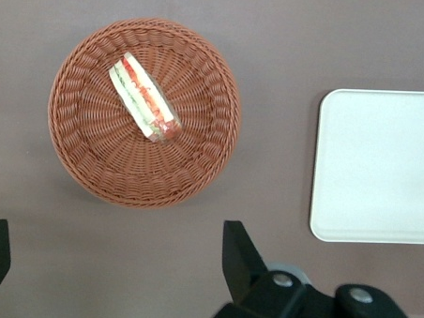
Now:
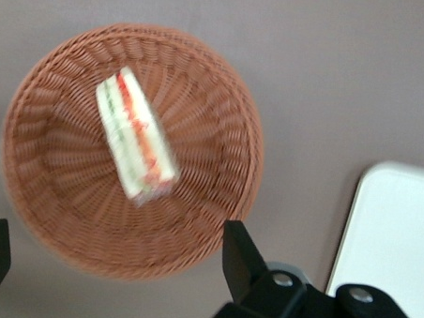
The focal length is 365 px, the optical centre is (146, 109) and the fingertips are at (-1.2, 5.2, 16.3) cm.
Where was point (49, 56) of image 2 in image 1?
[71, 54]
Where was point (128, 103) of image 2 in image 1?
[133, 76]
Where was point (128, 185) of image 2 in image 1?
[144, 130]
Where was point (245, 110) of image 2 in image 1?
[219, 67]
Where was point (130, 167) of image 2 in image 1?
[143, 117]
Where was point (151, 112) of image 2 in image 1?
[152, 79]
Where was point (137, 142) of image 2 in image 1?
[145, 100]
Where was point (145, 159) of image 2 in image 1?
[153, 110]
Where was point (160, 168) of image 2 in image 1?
[164, 114]
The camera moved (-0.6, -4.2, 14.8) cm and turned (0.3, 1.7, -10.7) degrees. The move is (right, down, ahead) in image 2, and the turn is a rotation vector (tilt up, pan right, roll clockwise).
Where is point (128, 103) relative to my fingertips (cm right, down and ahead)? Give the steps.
Match in image 1: (133, 76)
Lens distortion: small
Corrected for the turn = (133, 76) rotated by (-0.3, -1.7, 10.7) degrees = (128, 75)
Disparity in y = 75 - 103 = -28 px
Pixels from centre = 75 - 109 = -34 px
Depth = (focal length * move down - pixels from centre * move ahead) / disparity = (365 * (-4.2) - (-34) * 14.8) / (-28) = (-1533 - (-503.2)) / (-28) = -1029.8 / (-28) = 36.8 cm
Right of the camera = (x - centre x) * depth / focal length = (128 - 146) * 36.8 / 365 = -1.8 cm
Down from the camera = (y - centre y) * depth / focal length = (103 - 109) * 36.8 / 365 = -0.6 cm
From the fingertips = (right, down, depth) - fingertips = (-1.8, -0.6, 36.8) - (-1.2, 5.2, 16.3) = (-0.6, -5.8, 20.5) cm
Between the fingers? no
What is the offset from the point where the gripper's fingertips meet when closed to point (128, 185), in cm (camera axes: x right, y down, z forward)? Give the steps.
Match in image 1: (144, 130)
Lens distortion: small
Corrected for the turn = (144, 130) rotated by (-0.3, -1.7, 10.7) degrees = (129, 130)
Disparity in y = 130 - 185 = -55 px
Pixels from centre = 130 - 109 = 21 px
Depth = (focal length * move down - pixels from centre * move ahead) / disparity = (365 * (-4.2) - 21 * 14.8) / (-55) = (-1533 - 310.8) / (-55) = -1843.8 / (-55) = 33.5 cm
Right of the camera = (x - centre x) * depth / focal length = (128 - 146) * 33.5 / 365 = -1.7 cm
Down from the camera = (y - centre y) * depth / focal length = (185 - 109) * 33.5 / 365 = 7.0 cm
From the fingertips = (right, down, depth) - fingertips = (-1.7, 7.0, 33.5) - (-1.2, 5.2, 16.3) = (-0.5, 1.8, 17.2) cm
Between the fingers? no
